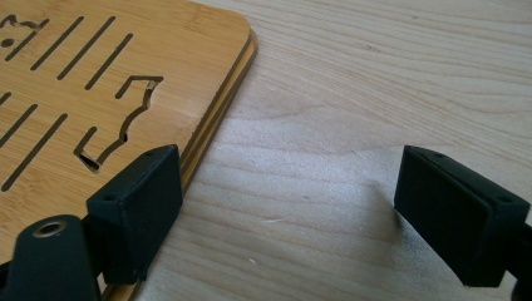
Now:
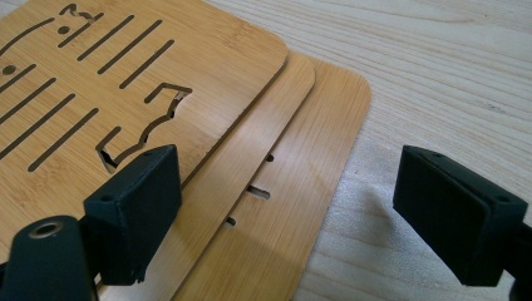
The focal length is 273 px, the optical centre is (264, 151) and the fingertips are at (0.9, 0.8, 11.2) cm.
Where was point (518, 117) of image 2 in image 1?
[391, 54]
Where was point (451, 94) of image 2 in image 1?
[334, 39]
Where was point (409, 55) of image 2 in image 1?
[299, 9]
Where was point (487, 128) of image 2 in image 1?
[363, 65]
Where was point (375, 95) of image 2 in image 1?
[264, 45]
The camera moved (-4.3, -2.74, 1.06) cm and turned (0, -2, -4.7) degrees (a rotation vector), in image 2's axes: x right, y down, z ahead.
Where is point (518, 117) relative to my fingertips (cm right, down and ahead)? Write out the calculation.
Same point in image 1: (391, 54)
Lens distortion: small
Without the rotation = (391, 54) rotated by (0, 2, 4.7) degrees = (410, 64)
Shift in x = 410 − 518 = -108 px
Pixels from centre = 410 − 264 = 146 px
Depth = (focal length × move right − pixels from centre × move ahead) / shift = (273 × (-4.3) − 146 × 1.06) / (-108) = (-1173.9 − 154.76) / (-108) = -1328.66 / (-108) = 12.3 cm
Right of the camera ≈ 11.6 cm
Down from the camera ≈ -1.5 cm
From the fingertips = (right, down, depth) − fingertips = (11.6, -1.5, 12.3) − (0.9, 0.8, 11.2) = (10.7, -2.3, 1.1) cm
Is that point where the fingertips would close? no
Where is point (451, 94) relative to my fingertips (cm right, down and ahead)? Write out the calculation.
Same point in image 1: (334, 39)
Lens distortion: small
Without the rotation = (334, 39) rotated by (0, 2, 4.7) degrees = (353, 44)
Shift in x = 353 − 451 = -98 px
Pixels from centre = 353 − 264 = 89 px
Depth = (focal length × move right − pixels from centre × move ahead) / shift = (273 × (-4.3) − 89 × 1.06) / (-98) = (-1173.9 − 94.34) / (-98) = -1268.24 / (-98) = 12.9 cm
Right of the camera = (x − centre x) × depth / focal length = (451 − 264) × 12.9 / 273 = 8.8 cm
Down from the camera = (y − centre y) × depth / focal length = (94 − 151) × 12.9 / 273 = -2.7 cm
From the fingertips = (right, down, depth) − fingertips = (8.8, -2.7, 12.9) − (0.9, 0.8, 11.2) = (7.9, -3.5, 1.7) cm
Is that point where the fingertips would close? no
